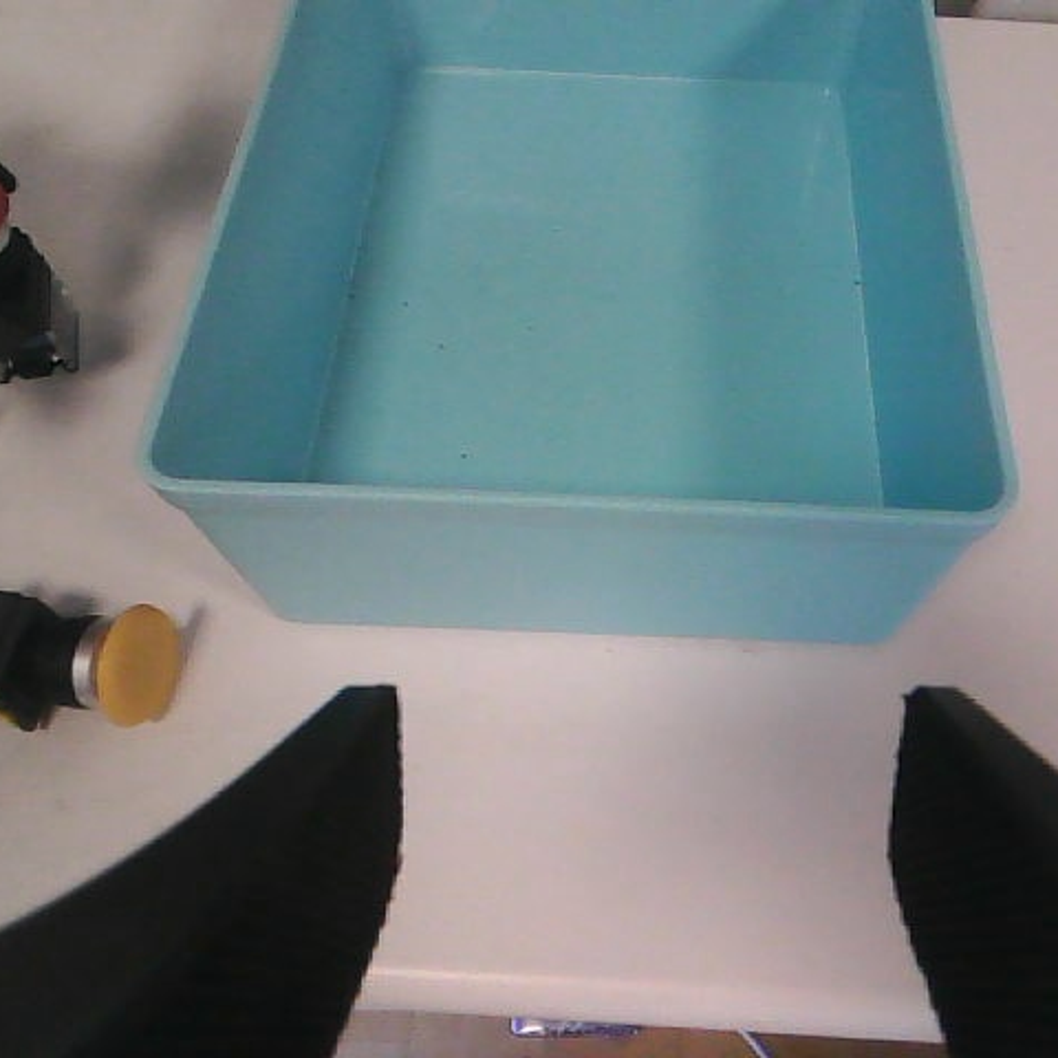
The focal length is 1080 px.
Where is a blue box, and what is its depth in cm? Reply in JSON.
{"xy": [589, 331], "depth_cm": 44.3}
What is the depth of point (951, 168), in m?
0.36
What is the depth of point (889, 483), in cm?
39.9
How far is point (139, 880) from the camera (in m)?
0.08
